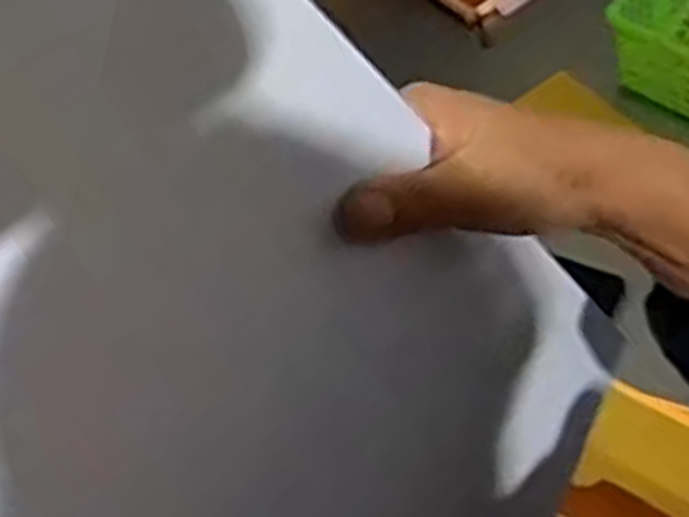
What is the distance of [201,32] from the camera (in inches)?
11.53

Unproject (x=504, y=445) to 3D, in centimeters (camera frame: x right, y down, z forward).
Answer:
(7.4, 8.5, 47.4)

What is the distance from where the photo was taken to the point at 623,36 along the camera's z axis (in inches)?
37.98

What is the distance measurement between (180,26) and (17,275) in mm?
82

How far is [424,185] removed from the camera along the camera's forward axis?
353 millimetres

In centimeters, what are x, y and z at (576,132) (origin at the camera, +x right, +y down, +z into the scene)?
(8.9, -4.8, 38.9)

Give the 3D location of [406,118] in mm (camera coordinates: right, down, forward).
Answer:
(22, -50, 362)

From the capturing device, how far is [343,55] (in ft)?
1.082

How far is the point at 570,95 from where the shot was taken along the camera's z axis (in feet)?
3.315

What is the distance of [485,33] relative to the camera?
3.606 feet

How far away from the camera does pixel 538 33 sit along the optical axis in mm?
1114

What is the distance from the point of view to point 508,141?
373 mm

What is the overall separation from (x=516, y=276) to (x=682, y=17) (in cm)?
72.1

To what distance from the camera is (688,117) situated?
99.9 cm

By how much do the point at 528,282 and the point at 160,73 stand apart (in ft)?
0.700

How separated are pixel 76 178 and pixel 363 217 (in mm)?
98

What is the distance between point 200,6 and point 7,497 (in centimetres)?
14.2
